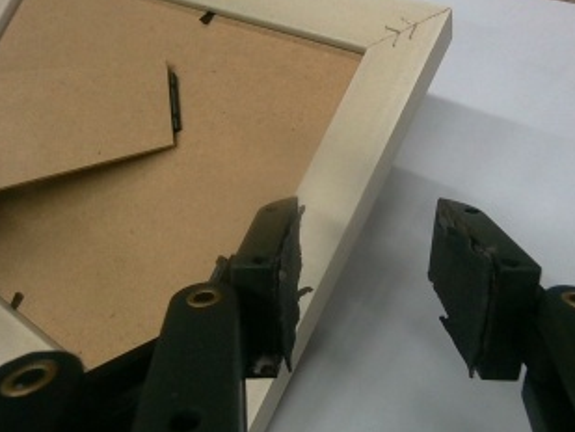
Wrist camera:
point (261, 328) → point (348, 330) length (mm): 104
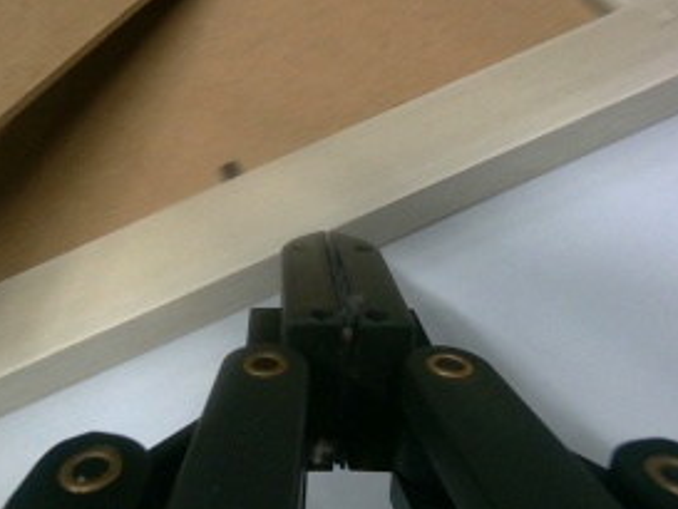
point (68, 477) → point (393, 428) length (mm): 47
